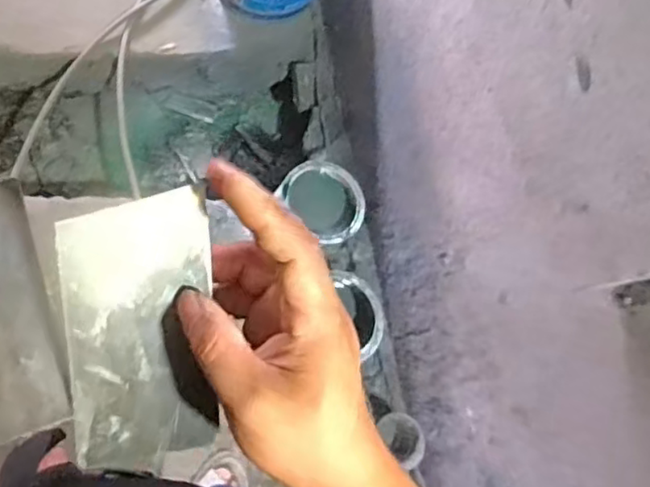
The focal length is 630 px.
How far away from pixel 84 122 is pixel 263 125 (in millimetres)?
526

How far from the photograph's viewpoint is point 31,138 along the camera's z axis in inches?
53.09

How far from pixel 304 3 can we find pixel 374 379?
2.971 feet

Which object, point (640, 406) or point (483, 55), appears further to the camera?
point (483, 55)

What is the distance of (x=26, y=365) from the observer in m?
0.307

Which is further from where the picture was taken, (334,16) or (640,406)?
(334,16)

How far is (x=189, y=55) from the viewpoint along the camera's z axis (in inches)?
60.28

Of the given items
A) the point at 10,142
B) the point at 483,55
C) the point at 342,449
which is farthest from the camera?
the point at 10,142

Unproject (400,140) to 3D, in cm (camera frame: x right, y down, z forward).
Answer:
(14.0, -21.4, 132.7)

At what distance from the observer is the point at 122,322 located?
309mm

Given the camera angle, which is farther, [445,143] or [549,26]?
[445,143]

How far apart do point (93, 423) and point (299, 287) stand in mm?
129

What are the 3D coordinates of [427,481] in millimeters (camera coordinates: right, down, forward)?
(166, 432, 1376)

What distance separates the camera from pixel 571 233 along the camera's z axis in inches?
35.63

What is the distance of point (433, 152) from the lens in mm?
1204

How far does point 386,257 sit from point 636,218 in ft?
2.282

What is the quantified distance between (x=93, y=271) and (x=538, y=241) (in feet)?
2.563

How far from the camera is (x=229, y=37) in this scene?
157.0 cm

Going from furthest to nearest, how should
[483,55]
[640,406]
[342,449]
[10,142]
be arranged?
1. [10,142]
2. [483,55]
3. [640,406]
4. [342,449]

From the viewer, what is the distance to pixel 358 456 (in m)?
0.311

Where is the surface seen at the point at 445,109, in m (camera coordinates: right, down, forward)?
(0.195, -0.238, 1.141)

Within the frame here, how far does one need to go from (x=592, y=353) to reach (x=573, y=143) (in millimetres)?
259

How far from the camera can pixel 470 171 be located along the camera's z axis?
3.614 feet
